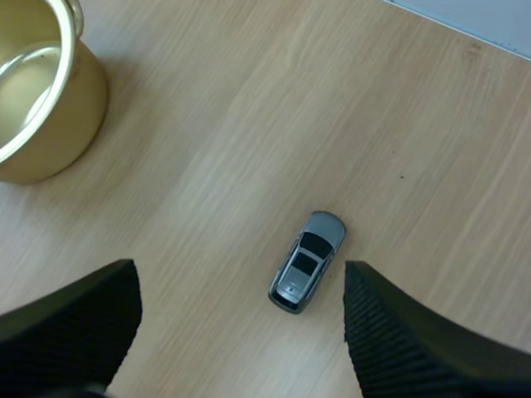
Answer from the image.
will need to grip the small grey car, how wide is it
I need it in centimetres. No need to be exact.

2

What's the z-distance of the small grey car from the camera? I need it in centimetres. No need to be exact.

23

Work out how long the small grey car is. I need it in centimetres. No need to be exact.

7

